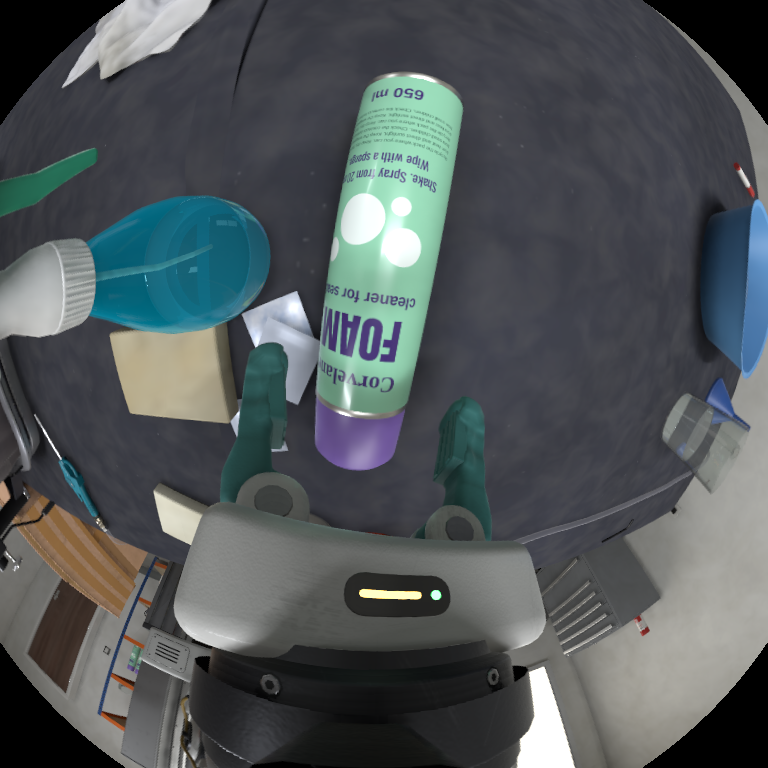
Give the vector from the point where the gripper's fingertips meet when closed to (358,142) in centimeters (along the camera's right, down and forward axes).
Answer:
(-0.8, -13.7, -0.9)

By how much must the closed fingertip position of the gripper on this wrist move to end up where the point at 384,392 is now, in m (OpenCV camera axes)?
(0.007, 0.003, 0.042)

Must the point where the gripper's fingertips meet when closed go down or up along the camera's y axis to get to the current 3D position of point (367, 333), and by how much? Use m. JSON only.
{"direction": "up", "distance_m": 0.030}

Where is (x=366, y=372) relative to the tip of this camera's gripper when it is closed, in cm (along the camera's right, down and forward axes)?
(-0.4, -0.9, 3.4)

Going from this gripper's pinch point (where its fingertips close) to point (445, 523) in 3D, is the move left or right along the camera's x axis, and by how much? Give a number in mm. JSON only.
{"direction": "right", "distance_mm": 23}

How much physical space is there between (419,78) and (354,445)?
231 mm

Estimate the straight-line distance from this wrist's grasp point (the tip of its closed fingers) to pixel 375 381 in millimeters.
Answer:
37

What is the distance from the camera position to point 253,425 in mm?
76

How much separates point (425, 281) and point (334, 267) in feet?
0.170

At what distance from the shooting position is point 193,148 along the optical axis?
0.433 feet

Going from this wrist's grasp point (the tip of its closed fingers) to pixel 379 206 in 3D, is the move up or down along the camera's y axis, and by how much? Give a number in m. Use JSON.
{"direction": "up", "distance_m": 0.092}

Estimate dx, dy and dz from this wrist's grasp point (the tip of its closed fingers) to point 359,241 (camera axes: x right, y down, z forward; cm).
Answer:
(-0.6, -7.6, 0.8)

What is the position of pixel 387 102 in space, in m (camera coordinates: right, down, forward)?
(0.002, -0.153, 0.096)

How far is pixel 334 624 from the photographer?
0.030 m

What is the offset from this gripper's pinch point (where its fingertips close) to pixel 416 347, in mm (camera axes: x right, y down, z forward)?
(26, -25, 46)

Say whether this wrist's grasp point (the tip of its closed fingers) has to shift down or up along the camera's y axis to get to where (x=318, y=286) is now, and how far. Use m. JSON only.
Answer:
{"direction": "up", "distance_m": 0.075}

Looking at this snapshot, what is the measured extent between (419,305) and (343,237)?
0.057m

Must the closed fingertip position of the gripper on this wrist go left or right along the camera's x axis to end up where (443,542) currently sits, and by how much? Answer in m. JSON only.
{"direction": "right", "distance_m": 0.019}

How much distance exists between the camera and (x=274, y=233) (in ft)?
0.579

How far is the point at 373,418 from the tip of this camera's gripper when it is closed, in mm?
51
